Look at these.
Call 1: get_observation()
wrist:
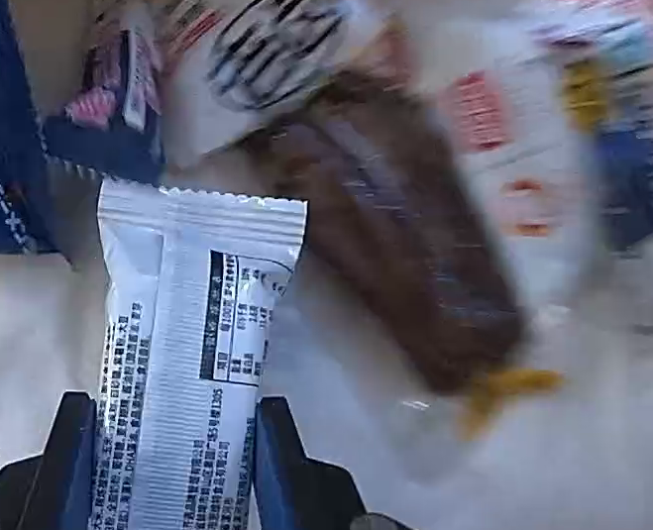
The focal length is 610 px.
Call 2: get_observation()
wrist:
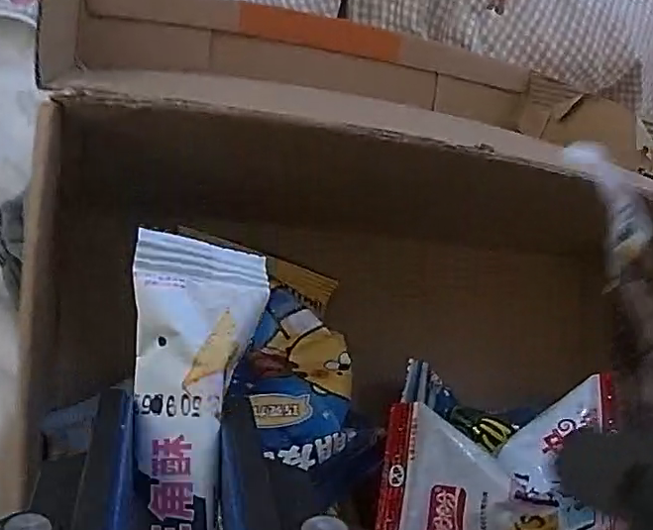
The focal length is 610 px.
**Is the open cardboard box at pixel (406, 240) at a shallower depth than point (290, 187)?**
No

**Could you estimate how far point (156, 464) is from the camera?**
10.3 centimeters

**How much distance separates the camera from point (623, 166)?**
29.8 centimeters

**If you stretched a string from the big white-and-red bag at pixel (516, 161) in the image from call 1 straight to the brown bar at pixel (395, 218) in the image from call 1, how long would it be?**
3.5 centimeters

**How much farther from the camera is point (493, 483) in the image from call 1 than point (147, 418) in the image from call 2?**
5.9 centimeters

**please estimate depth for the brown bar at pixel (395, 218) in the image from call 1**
15.3 centimeters

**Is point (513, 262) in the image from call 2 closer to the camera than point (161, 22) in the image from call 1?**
No

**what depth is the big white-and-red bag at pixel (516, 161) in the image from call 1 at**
15.0 centimeters

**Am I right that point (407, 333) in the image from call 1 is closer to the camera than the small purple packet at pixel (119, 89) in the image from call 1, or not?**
No

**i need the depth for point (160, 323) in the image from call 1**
11.0 centimeters

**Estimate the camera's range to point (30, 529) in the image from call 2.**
7.0 centimeters

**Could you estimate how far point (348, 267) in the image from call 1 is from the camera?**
15.3 centimeters

